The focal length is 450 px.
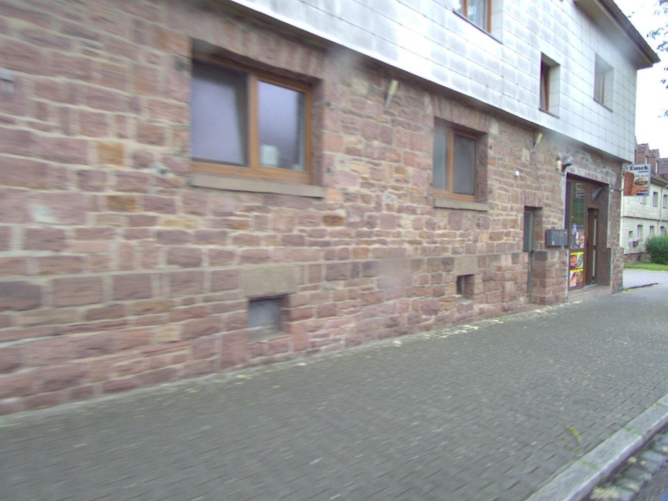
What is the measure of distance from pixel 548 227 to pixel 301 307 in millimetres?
7018

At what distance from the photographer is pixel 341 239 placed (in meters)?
5.59

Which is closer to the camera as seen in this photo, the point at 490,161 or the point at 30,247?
the point at 30,247

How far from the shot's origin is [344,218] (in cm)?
560

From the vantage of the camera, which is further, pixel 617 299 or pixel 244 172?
pixel 617 299

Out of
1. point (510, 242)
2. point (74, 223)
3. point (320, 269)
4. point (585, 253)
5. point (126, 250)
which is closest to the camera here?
point (74, 223)

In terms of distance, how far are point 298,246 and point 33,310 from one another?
2619mm

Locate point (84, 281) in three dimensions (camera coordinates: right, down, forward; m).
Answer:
(-1.94, 0.23, 3.50)

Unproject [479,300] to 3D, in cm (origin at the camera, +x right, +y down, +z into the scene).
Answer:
(250, 82, 778)

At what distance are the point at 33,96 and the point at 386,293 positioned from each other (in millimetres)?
4324

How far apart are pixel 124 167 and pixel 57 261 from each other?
899 millimetres

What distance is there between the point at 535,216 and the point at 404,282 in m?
5.12

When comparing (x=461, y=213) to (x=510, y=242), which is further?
(x=510, y=242)

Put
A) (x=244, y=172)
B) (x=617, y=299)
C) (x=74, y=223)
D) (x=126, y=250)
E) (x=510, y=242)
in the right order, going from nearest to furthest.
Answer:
(x=74, y=223) < (x=126, y=250) < (x=244, y=172) < (x=510, y=242) < (x=617, y=299)

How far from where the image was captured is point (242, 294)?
4502mm

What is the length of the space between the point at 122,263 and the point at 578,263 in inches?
451

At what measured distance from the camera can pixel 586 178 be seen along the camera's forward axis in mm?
11893

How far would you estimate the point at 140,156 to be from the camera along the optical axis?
12.7 ft

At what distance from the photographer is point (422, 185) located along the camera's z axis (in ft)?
21.9

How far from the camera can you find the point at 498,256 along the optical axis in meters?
8.11

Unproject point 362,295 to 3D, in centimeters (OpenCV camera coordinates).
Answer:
(35, 55, 573)

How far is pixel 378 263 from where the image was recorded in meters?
5.86

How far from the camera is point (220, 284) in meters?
4.35
